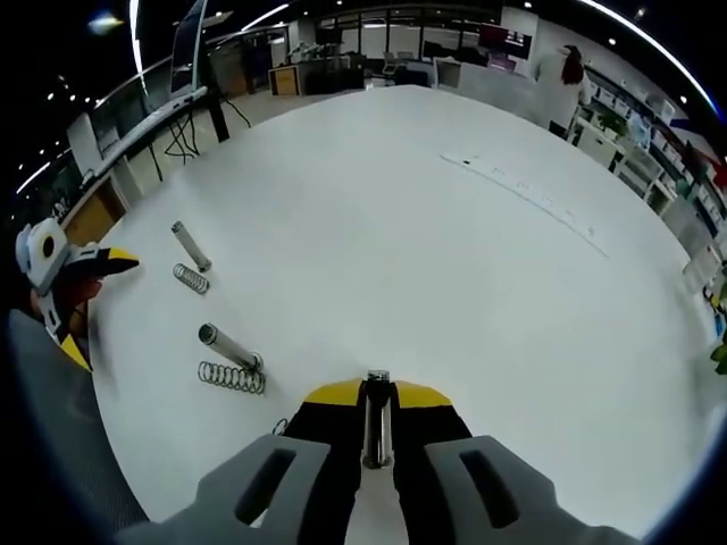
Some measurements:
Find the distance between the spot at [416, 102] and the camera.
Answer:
53.8 centimetres
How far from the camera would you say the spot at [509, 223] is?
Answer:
23.6 centimetres
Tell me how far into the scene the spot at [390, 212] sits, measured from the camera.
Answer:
23.8 centimetres
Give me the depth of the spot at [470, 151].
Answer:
34.2 centimetres
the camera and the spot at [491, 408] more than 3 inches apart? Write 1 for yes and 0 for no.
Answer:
1
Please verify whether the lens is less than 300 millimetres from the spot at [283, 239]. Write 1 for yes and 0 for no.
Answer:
1
